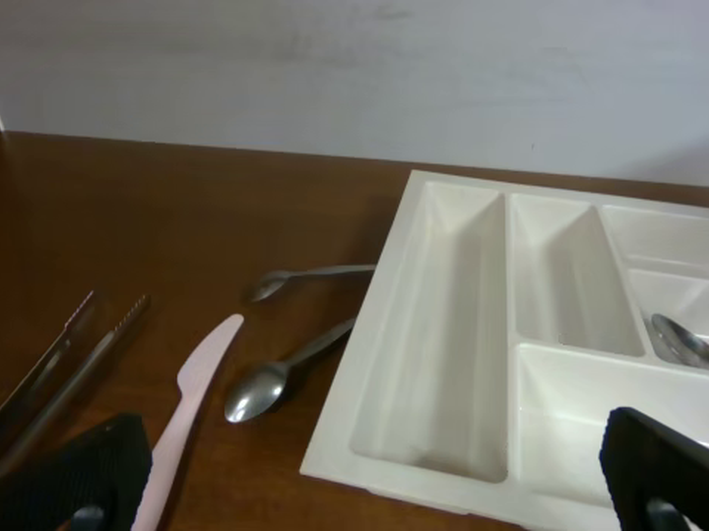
Query: depth check: the point at <442, 432> beyond the point at <563, 285>?
a. No
b. Yes
Result: a
Query: depth check: the point at <384, 317> beyond the point at <167, 198>?
a. Yes
b. No
Result: b
Query: Give the depth of the point at <45, 416> relative to the camera.
a. 15.5 cm
b. 28.9 cm
Result: b
Query: What distance is the point at <405, 345> from the camera at?
a. 34.1 cm
b. 71.8 cm
Result: a
Query: Where along the depth axis is the point at <0, 415>, counting from the camera?
a. 20.8 cm
b. 40.7 cm
c. 29.1 cm
Result: c
